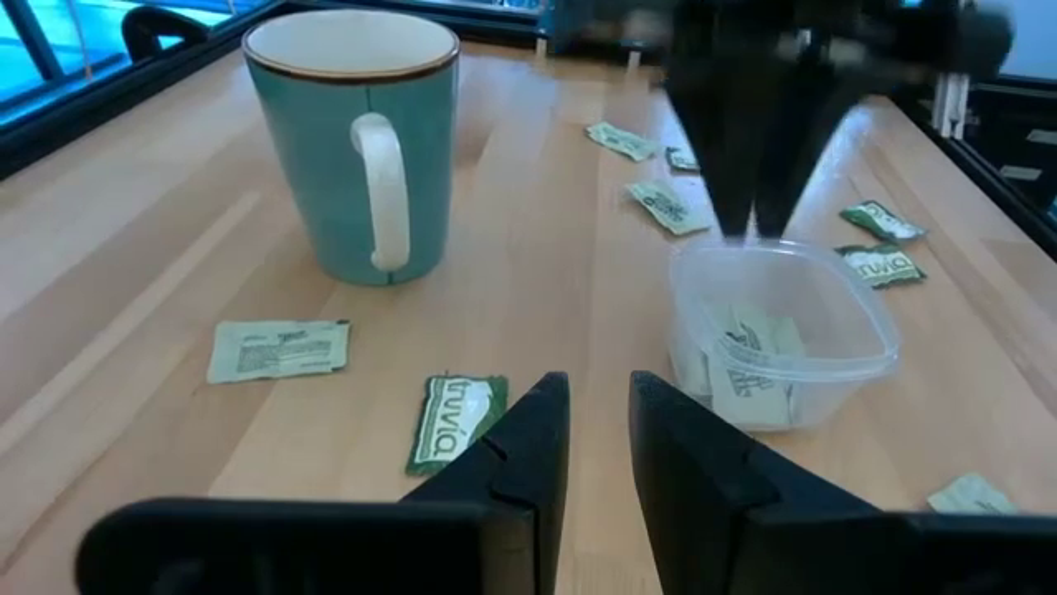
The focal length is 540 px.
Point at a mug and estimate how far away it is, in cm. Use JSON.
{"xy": [355, 146], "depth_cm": 22.5}
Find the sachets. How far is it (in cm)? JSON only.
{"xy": [278, 351], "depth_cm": 25.4}
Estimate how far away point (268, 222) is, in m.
0.33
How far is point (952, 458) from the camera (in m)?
0.24
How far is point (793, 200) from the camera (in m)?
0.23
